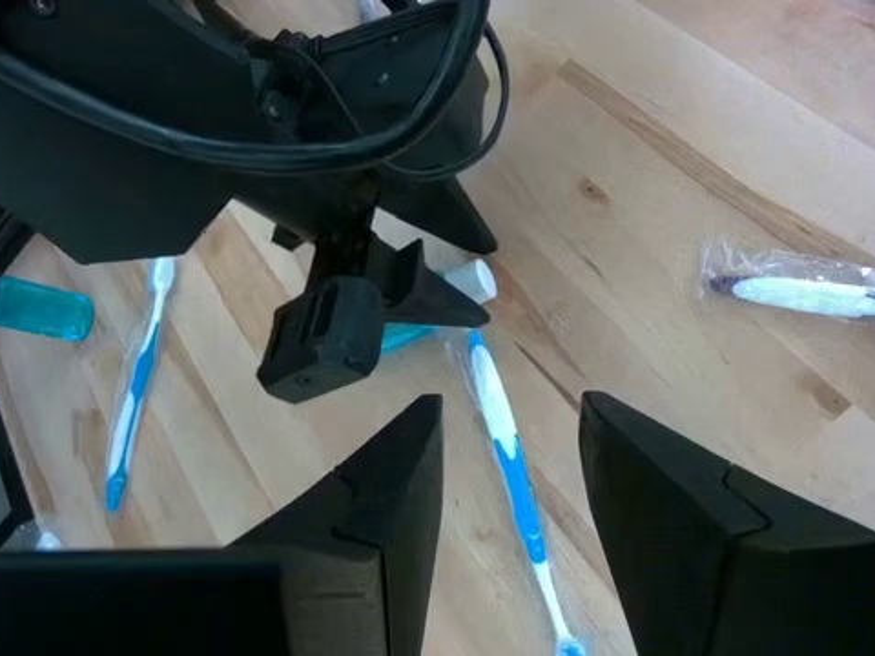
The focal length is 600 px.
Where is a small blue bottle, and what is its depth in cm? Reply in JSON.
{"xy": [24, 307], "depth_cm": 42.2}
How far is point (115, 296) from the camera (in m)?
0.458
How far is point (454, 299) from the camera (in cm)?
27.2
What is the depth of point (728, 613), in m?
0.062
